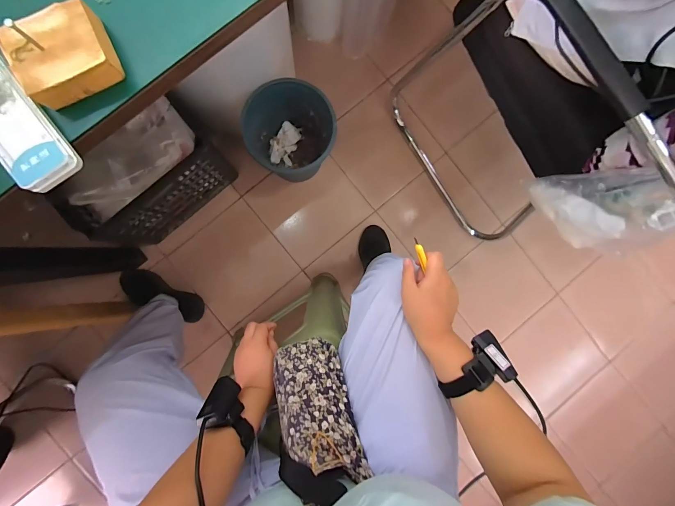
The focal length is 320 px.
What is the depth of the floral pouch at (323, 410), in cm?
44.8
